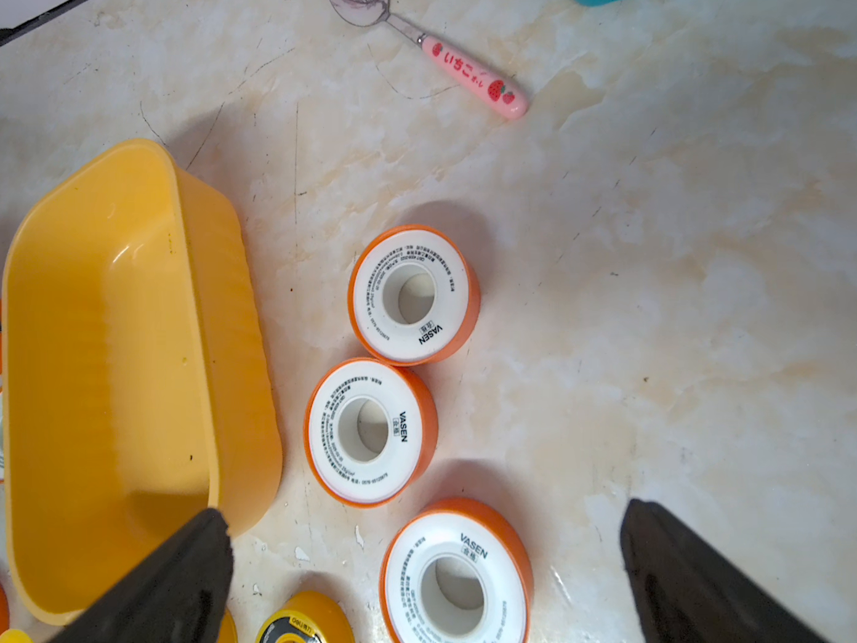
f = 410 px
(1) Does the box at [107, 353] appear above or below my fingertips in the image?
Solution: Above.
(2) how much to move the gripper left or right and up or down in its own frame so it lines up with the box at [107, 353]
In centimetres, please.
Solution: Left 25.6 cm, down 9.8 cm.
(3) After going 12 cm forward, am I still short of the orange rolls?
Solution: Nope.
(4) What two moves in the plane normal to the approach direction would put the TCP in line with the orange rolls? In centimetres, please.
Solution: Right 1.3 cm, down 13.2 cm.
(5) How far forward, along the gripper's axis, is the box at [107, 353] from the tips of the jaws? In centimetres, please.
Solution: Approx. 20.8 cm.
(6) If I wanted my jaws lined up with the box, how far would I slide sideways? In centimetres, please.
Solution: Left 25.6 cm.
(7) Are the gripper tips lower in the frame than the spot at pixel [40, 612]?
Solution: Nope.
